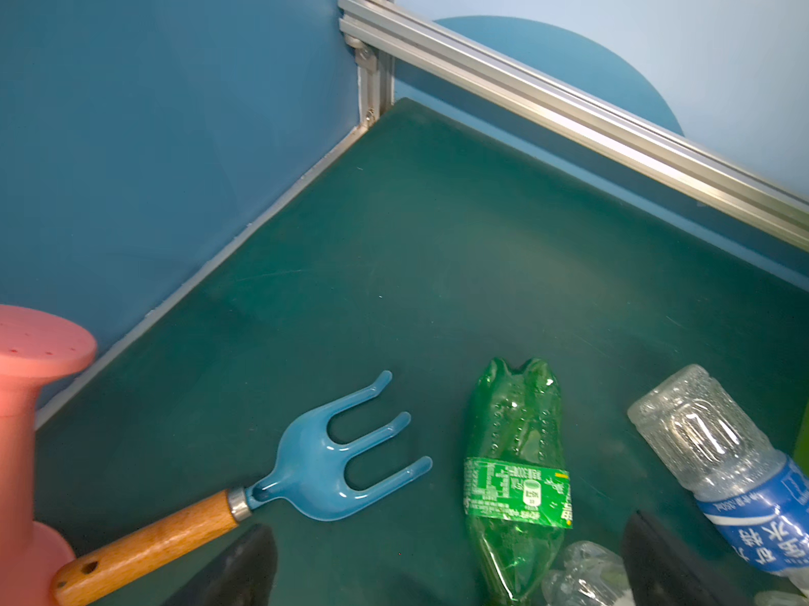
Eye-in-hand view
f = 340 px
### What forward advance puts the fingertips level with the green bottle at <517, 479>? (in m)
0.09

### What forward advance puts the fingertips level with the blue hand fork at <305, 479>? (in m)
0.10

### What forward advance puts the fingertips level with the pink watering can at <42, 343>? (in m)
0.06

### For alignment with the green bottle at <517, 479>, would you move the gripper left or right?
right

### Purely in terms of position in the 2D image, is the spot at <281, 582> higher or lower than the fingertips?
Lower

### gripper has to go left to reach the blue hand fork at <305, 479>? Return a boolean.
True

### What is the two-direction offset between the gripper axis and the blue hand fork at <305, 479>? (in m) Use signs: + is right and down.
-0.09, 0.09

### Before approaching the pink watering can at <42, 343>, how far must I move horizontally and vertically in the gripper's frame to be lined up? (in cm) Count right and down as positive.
-15, -3

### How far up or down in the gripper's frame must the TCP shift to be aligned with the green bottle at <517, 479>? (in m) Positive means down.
0.08

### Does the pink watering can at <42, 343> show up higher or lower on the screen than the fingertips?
Higher

